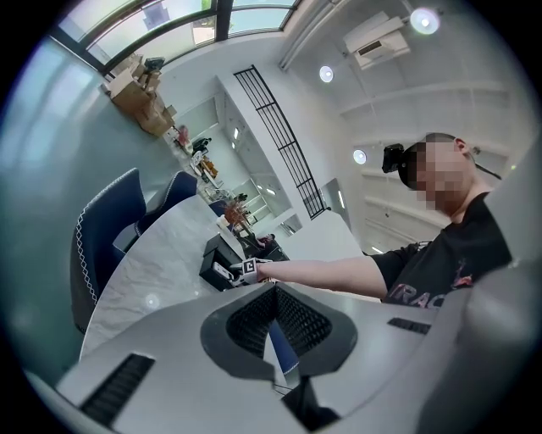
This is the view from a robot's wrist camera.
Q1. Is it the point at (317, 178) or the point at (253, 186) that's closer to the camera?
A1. The point at (317, 178) is in front.

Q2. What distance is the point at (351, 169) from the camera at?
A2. Somewhere near 4.82m.

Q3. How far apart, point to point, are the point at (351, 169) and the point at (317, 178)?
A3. roughly 1.74m

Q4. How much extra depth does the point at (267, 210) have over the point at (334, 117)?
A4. by 2.81m

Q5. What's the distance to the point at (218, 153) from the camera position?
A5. 5.59m from the camera.

